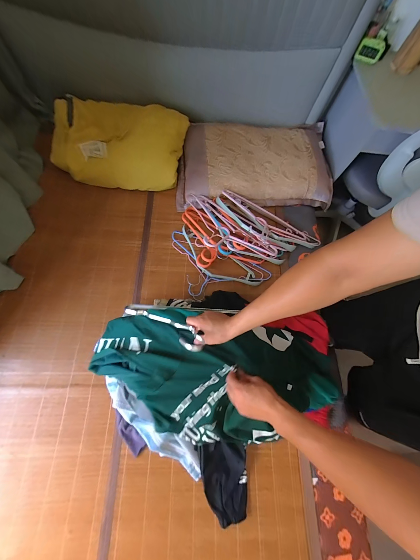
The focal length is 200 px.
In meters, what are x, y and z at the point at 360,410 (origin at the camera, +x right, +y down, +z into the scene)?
(0.521, 0.452, 0.706)

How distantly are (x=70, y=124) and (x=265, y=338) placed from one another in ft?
3.561

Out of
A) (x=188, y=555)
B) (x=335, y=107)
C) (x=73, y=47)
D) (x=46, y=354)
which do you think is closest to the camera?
(x=188, y=555)

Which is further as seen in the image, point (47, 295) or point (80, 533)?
point (47, 295)

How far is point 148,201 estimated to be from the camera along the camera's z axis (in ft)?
2.962

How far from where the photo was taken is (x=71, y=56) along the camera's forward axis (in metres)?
0.843

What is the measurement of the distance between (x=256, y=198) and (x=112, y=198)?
2.056 feet

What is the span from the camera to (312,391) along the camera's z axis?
643mm

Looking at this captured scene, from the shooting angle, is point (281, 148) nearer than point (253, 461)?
No

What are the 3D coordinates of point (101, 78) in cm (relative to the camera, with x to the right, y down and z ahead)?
(-50.7, -94.5, 95.4)

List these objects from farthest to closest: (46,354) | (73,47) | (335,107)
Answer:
(335,107) > (73,47) > (46,354)

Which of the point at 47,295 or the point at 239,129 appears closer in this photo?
the point at 47,295

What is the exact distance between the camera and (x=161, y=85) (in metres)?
0.989

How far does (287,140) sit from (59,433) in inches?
55.98

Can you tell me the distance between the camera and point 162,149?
0.829 meters

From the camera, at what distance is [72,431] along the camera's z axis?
62.7 cm

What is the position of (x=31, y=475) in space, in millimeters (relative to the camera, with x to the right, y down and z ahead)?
(-510, 559, 584)

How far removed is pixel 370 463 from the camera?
0.279 m

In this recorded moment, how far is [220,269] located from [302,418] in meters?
0.549

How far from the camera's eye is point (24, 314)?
71.6 centimetres

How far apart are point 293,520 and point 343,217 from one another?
4.981 ft

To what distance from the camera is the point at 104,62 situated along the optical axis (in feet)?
2.875

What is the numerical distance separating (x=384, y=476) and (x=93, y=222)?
1019 mm
